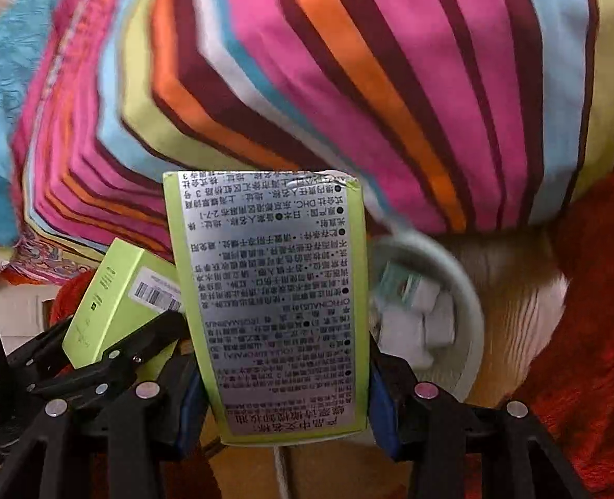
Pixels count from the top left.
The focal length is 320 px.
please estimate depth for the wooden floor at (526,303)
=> 44.0 centimetres from the camera.
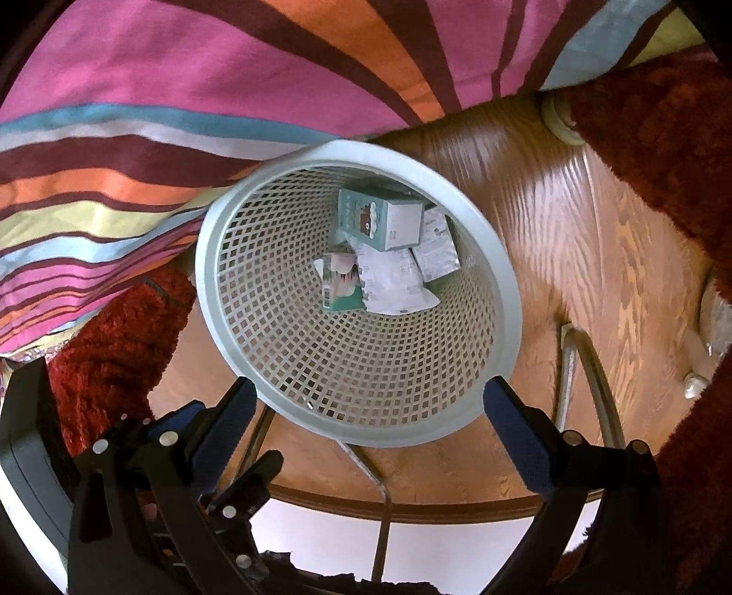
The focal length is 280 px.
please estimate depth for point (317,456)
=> 74.9 centimetres from the camera.
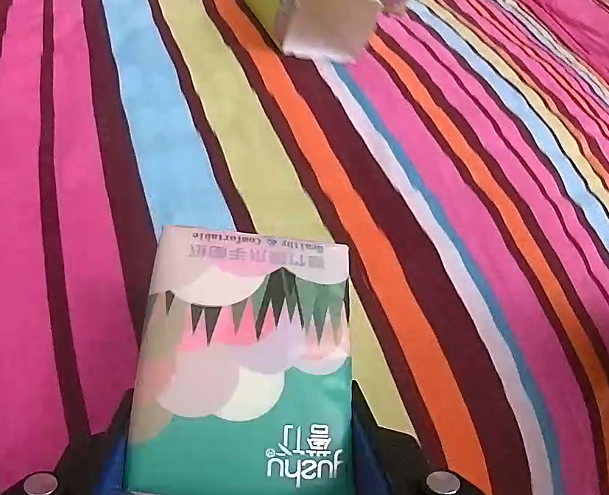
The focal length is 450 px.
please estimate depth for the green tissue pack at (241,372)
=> 9.0 centimetres from the camera.
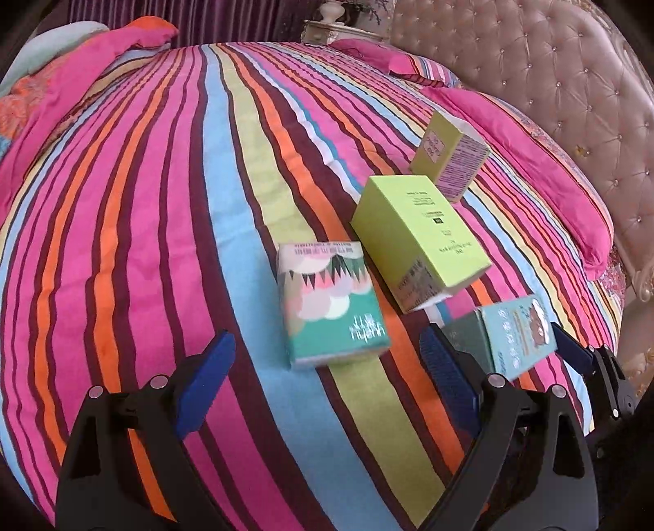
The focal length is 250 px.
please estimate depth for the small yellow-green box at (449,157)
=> 19.8 centimetres from the camera.
